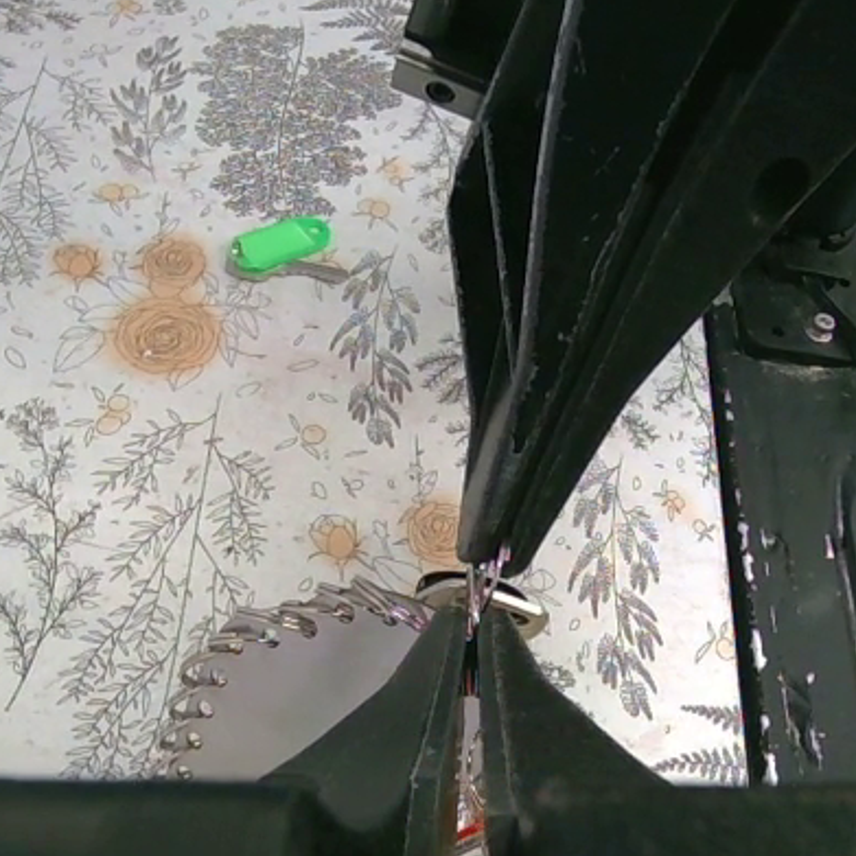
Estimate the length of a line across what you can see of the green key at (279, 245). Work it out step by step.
Real span ≈ 4.7 cm
Edge pixels: (233, 261), (329, 229)
Apparent span = sqrt((329 - 233)^2 + (261 - 229)^2) = 101 px
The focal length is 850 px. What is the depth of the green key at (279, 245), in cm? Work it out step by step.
Distance from the camera = focal length * real span / apparent span = 850 * 4.7 / 101 = 39.6 cm
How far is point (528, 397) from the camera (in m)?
0.138
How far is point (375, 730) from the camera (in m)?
0.091
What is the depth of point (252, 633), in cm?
16.7
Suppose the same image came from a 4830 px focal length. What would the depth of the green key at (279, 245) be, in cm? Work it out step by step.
Distance from the camera = focal length * real span / apparent span = 4830 * 4.7 / 101 = 224.8 cm
